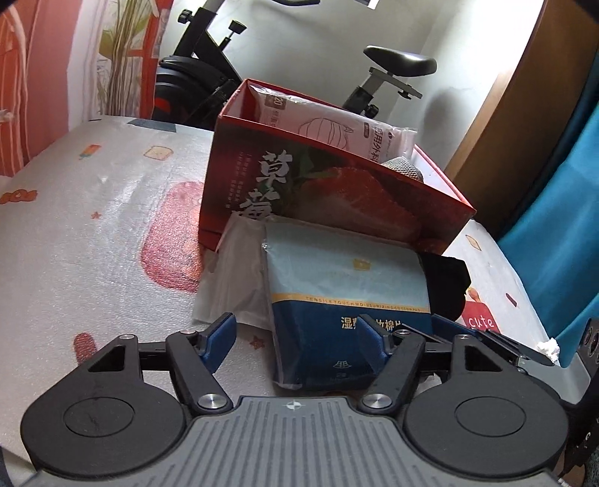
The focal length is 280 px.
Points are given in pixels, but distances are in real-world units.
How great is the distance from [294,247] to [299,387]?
0.379 feet

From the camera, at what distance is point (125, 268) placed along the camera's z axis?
0.23m

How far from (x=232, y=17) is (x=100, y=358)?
1231mm

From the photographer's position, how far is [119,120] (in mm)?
427

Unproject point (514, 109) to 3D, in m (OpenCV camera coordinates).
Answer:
(0.599, -0.391, 0.507)

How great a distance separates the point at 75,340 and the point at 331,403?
0.688ft

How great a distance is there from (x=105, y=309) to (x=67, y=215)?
5.47 inches

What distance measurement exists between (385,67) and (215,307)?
2.950ft

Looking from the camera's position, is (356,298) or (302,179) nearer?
(356,298)

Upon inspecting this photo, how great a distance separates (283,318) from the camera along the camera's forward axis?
0.640 feet

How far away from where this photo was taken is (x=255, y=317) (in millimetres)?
234

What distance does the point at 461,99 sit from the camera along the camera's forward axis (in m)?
0.67

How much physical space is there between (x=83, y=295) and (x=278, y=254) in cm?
17.7

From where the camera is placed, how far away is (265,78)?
100.0cm

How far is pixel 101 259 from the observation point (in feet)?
0.72

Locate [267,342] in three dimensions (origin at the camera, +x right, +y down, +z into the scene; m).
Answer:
(-0.023, 0.075, 0.229)

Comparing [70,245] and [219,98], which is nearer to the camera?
[70,245]

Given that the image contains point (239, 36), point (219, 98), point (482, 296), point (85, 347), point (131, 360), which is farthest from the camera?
point (239, 36)

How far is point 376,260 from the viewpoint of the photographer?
25.7 cm

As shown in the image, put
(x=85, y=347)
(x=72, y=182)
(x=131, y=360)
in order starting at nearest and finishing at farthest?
(x=131, y=360) < (x=85, y=347) < (x=72, y=182)

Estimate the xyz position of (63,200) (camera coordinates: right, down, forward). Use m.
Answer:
(-0.277, -0.063, 0.245)

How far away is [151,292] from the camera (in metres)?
0.22
